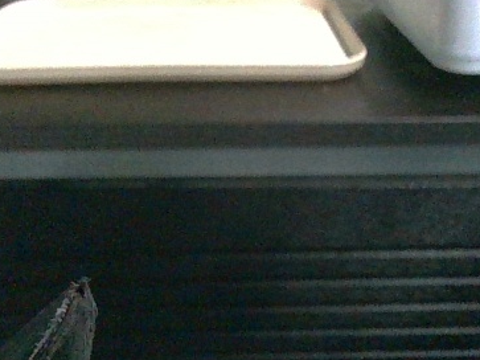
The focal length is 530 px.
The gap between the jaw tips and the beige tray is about 40 centimeters.
